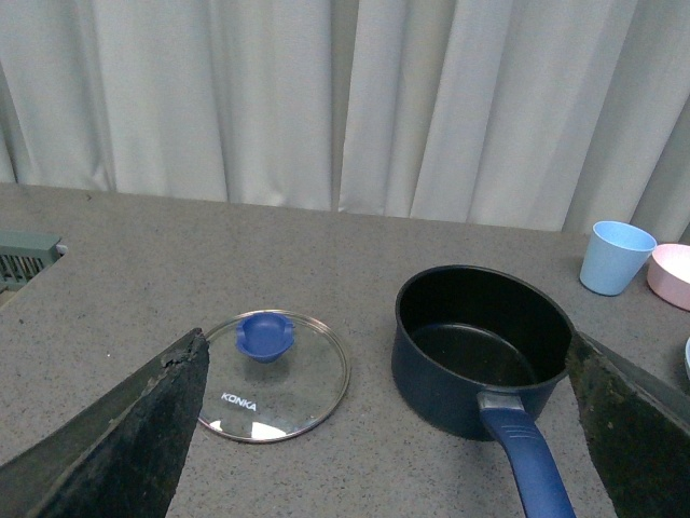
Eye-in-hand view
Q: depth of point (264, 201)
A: The depth is 75.3 centimeters.
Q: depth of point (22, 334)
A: The depth is 46.2 centimeters.
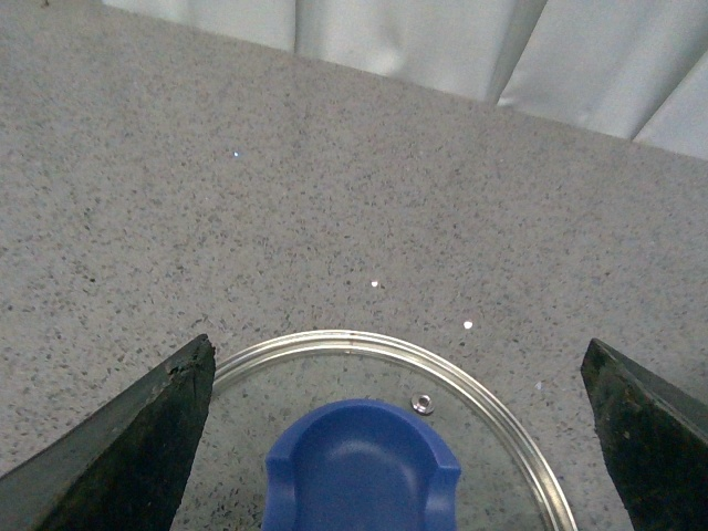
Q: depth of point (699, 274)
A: The depth is 28.0 centimeters.
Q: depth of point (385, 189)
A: The depth is 29.0 centimeters.
